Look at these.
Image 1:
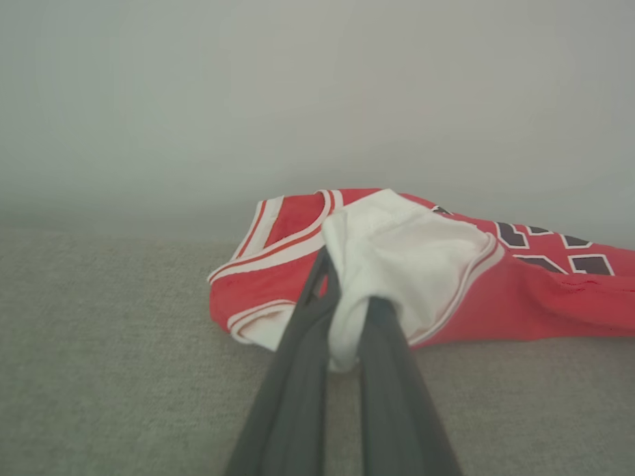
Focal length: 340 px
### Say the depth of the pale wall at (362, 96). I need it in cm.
33.4 centimeters

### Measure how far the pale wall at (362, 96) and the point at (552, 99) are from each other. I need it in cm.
20.5 centimeters

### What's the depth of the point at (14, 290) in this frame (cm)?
21.6 centimeters

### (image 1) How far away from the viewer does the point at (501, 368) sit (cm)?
21.2 centimeters

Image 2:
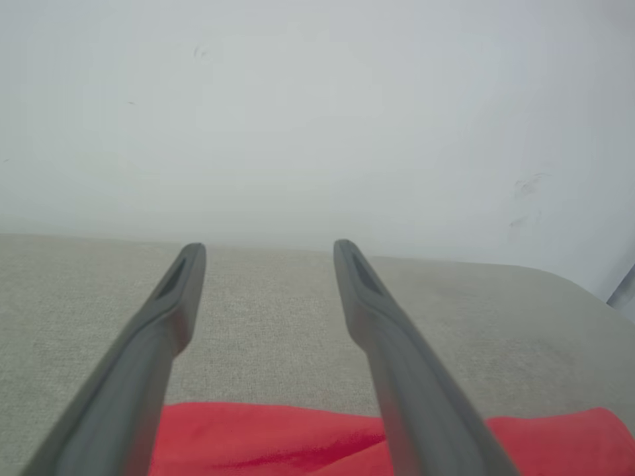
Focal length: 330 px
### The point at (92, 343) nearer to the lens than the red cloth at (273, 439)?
no

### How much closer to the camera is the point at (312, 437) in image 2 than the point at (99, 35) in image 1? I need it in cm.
8.7 centimeters

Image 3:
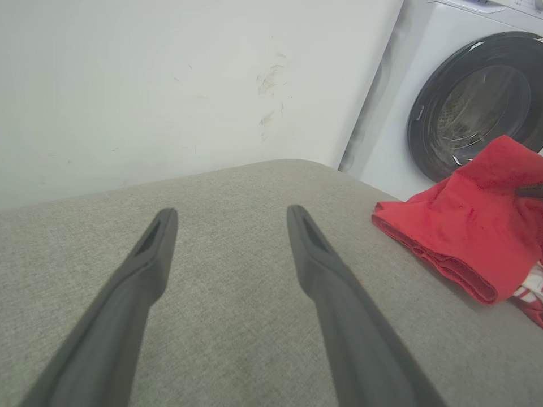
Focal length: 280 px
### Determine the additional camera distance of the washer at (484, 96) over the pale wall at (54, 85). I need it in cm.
59.0 centimeters

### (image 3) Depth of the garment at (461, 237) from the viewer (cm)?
30.9 centimeters

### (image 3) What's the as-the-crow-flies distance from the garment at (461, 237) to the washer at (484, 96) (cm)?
87.9 centimeters

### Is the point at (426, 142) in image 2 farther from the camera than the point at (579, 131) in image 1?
yes

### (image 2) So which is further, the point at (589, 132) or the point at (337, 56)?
the point at (589, 132)

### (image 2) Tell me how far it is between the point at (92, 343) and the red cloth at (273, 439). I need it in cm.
17.7 centimeters

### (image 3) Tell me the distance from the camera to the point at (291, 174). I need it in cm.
46.1 centimeters

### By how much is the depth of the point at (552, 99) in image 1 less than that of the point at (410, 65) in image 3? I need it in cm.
57.9 centimeters

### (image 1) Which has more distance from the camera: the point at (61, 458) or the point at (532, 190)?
the point at (532, 190)

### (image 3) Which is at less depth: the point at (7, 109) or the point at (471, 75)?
the point at (7, 109)

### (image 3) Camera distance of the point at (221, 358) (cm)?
15.8 centimeters

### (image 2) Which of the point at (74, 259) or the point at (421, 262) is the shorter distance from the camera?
the point at (74, 259)

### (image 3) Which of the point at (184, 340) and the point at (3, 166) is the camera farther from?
the point at (3, 166)

